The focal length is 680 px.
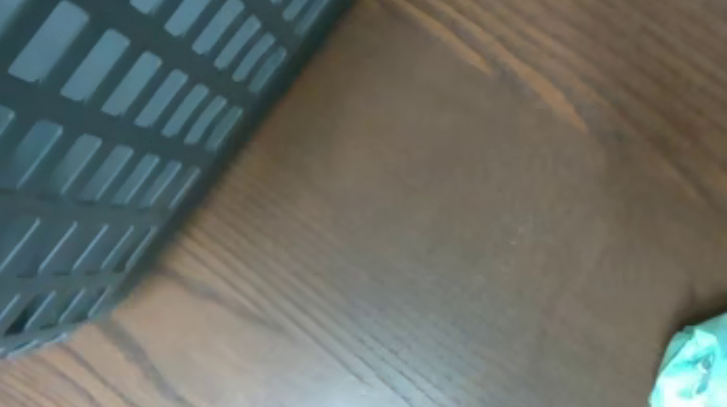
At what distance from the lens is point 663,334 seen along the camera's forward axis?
336 millimetres

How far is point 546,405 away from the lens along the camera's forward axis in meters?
0.347

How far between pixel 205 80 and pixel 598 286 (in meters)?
0.217

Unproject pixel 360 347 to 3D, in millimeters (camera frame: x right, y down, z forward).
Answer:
(-1, 79, 375)

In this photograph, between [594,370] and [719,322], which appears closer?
[719,322]

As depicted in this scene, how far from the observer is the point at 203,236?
15.93 inches

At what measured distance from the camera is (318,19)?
14.38 inches

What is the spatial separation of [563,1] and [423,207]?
13.9 centimetres

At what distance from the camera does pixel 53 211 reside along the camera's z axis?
0.272 metres

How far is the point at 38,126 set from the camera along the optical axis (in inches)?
9.14

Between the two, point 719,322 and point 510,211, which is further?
point 510,211

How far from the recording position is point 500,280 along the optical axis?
361 millimetres

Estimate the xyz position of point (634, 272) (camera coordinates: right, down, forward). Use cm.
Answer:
(14.5, 3.6, 34.4)

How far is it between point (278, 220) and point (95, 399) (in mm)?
146

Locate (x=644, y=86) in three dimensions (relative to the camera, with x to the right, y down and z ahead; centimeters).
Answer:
(15.3, -6.5, 35.5)

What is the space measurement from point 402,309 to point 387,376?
0.122 ft

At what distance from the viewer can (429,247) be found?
373 millimetres

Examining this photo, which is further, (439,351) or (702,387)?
(439,351)

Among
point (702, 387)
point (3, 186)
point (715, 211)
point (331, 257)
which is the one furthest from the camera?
point (331, 257)

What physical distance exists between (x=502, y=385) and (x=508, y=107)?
0.500 ft

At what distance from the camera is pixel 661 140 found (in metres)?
0.350

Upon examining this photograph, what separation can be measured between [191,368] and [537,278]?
0.655 ft

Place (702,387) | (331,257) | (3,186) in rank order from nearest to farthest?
1. (3,186)
2. (702,387)
3. (331,257)
